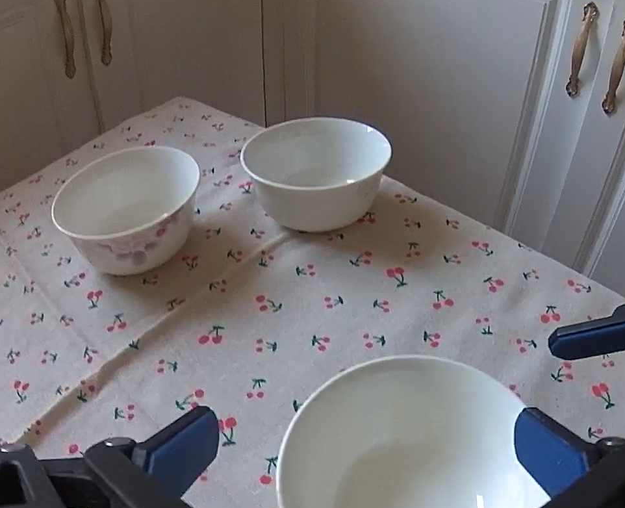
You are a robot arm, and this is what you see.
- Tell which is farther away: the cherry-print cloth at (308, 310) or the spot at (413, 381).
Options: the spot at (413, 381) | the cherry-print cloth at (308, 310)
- the cherry-print cloth at (308, 310)
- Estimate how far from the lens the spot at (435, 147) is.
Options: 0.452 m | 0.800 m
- 0.800 m
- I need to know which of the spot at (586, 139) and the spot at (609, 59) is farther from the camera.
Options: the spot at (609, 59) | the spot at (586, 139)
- the spot at (586, 139)
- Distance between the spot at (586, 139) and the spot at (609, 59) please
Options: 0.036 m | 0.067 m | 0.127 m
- 0.127 m
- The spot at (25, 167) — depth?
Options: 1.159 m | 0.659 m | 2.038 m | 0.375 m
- 0.659 m
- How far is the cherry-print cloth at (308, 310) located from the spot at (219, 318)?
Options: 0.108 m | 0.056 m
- 0.056 m
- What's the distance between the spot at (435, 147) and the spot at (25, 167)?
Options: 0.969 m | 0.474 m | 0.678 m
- 0.678 m
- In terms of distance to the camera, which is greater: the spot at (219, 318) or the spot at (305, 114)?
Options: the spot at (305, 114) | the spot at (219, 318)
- the spot at (305, 114)
